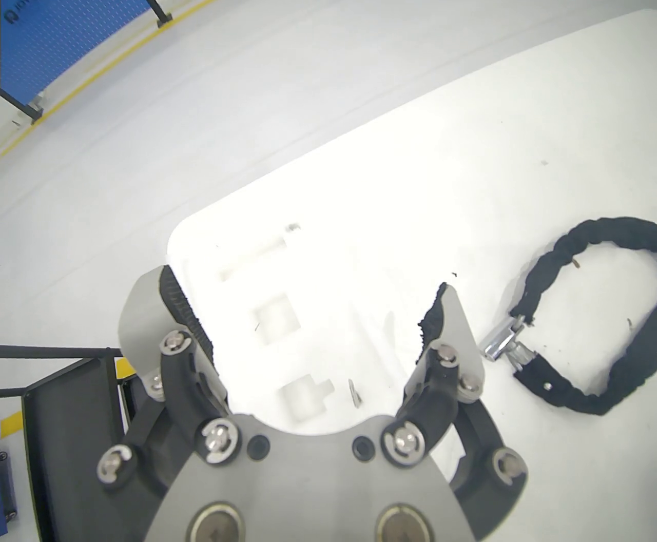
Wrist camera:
Taking point (541,149) as the reference, how far behind it is point (218,162) in depth?

Seen from the camera, point (218,162) lies further off than point (541,149) by about 94.7 cm.

What's the distance to point (417,417) from the camera position?

The estimated depth of point (417,417) from the camera is 6.6 cm.

For point (101,32) and point (126,261), whose distance to the camera is larger?

Comparing point (126,261) and point (101,32), the more distant object is point (101,32).

Let me know the depth of point (507,344).

The estimated depth of point (507,344) from the camera is 23.5 cm.

